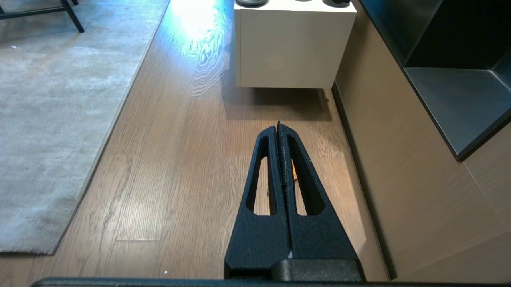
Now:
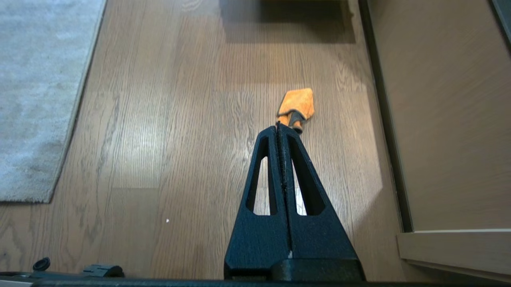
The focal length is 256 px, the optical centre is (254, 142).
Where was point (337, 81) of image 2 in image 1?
[319, 149]
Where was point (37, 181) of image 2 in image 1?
[46, 232]
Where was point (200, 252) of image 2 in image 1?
out of view
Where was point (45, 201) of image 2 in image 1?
[49, 253]
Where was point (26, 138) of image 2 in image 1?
[43, 194]
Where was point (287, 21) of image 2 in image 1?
[276, 104]
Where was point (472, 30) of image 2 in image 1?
[408, 105]
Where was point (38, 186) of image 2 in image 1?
[46, 237]
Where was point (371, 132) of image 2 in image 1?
[352, 191]
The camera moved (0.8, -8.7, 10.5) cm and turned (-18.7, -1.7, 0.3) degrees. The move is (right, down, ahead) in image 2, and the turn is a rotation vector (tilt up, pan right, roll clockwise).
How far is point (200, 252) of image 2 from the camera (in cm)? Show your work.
Match in image 1: out of view, so can't triangulate
Depth by eye ~ 61.9 cm
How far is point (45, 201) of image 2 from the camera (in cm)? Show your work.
Match in image 1: (49, 253)
Lens distortion: small
Corrected for the turn = (49, 253) rotated by (18.7, 1.7, -0.3) degrees = (77, 163)
Parallax in y = 163 - 201 = -38 px
Pixels from centre = 163 - 142 = 21 px
Depth = (focal length * move down - pixels from centre * move ahead) / parallax = (256 * (-8.7) - 21 * 10.5) / (-38) = (-2227.2 - 220.5) / (-38) = -2447.7 / (-38) = 64.4 cm
